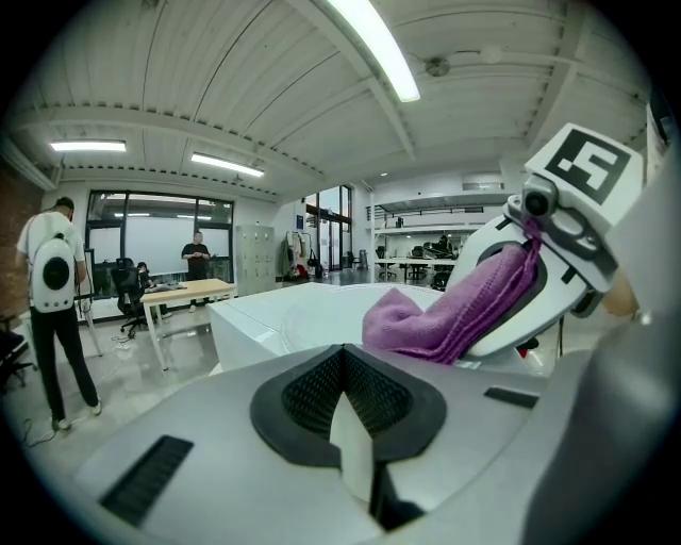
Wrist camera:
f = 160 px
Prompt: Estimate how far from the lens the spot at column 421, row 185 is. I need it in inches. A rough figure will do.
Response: roughly 213in

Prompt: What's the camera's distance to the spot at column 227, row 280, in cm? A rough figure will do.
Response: roughly 377cm

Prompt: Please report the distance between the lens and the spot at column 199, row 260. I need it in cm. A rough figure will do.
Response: roughly 263cm

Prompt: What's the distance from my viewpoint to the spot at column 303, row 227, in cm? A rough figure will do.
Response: roughly 544cm

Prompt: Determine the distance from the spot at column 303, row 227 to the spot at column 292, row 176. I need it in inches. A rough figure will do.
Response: roughly 87in

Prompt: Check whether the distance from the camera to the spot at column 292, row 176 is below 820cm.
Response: yes

